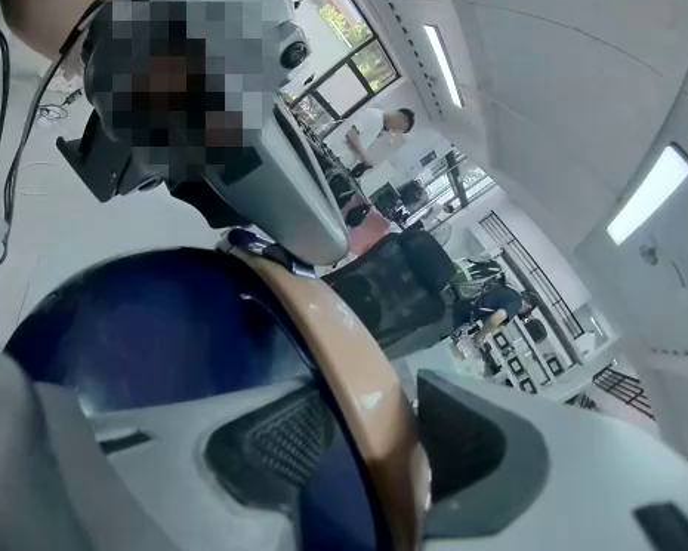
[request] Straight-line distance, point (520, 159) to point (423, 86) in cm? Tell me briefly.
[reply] roughly 234 cm
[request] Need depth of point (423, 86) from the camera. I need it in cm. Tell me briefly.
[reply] Around 314 cm.
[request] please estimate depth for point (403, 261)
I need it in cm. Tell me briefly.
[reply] 104 cm from the camera.
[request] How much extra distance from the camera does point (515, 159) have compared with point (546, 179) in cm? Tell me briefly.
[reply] Looks like 37 cm.
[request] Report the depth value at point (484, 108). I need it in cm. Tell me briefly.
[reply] Roughly 202 cm from the viewpoint.
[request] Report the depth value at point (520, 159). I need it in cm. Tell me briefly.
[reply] Approximately 219 cm.
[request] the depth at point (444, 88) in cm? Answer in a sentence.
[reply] That's 272 cm.
